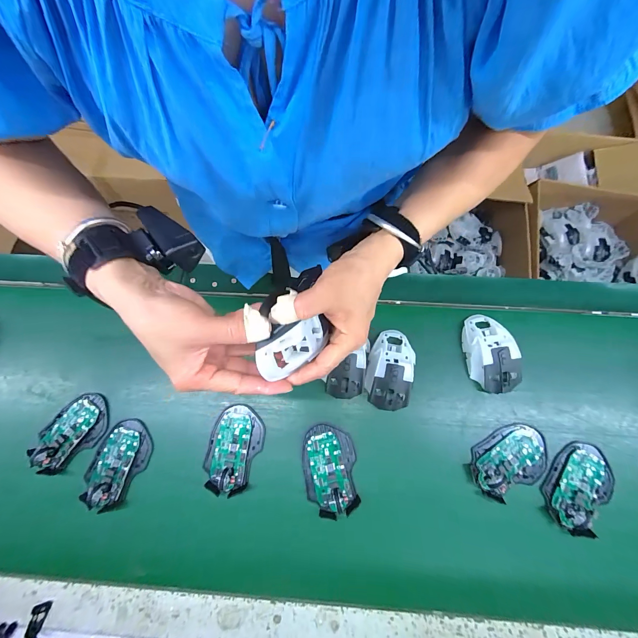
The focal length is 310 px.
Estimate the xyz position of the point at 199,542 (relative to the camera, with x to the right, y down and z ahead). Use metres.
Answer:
(-0.172, 0.322, 0.441)

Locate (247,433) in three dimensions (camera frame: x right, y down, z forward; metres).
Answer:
(-0.101, 0.163, 0.435)

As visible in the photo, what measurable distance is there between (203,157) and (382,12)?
11.8 cm

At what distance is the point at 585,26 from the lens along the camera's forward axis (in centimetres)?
14.5

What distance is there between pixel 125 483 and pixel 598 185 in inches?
73.02

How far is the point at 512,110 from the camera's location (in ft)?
0.601

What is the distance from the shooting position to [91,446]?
447mm

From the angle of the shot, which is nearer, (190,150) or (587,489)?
(190,150)

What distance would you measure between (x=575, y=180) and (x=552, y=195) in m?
0.086

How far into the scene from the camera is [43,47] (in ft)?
0.484

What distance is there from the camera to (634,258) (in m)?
0.935

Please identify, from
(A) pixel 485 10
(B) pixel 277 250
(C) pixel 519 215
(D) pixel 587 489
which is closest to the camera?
(A) pixel 485 10

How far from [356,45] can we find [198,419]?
1.502ft

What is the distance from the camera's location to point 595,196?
1172mm

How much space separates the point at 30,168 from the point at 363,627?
590 millimetres

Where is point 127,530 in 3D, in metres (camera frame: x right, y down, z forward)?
(-0.291, 0.322, 0.467)

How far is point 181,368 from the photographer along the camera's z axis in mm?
237

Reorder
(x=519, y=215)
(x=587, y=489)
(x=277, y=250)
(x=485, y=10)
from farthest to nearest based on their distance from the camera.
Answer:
(x=519, y=215) → (x=587, y=489) → (x=277, y=250) → (x=485, y=10)

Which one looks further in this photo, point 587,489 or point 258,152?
point 587,489

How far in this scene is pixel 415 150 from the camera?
0.649 feet

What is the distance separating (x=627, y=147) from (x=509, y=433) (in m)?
1.566

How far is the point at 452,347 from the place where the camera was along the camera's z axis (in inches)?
18.59

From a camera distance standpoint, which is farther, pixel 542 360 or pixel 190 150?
pixel 542 360
